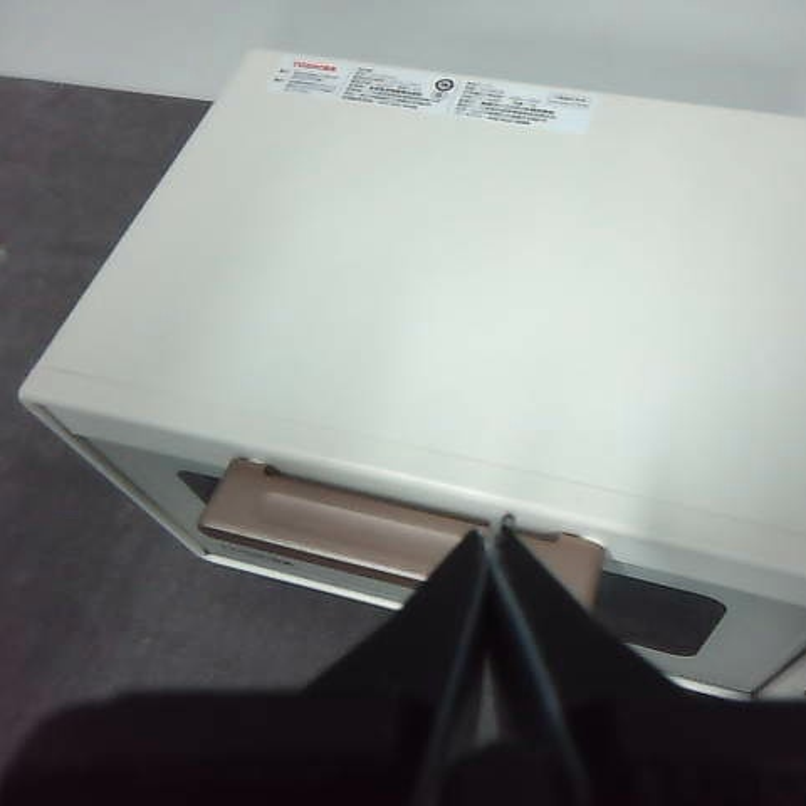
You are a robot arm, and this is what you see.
Question: What's the z-distance of the beige handle seen at x=333, y=529 from the camera (cm)? Leave out the unit.
Answer: 24.8

Question: By how much, and which way, is the beige handle seen at x=333, y=529 off to the side of the gripper (cm)? Leave out the unit. Positive means right.
Answer: -5.3

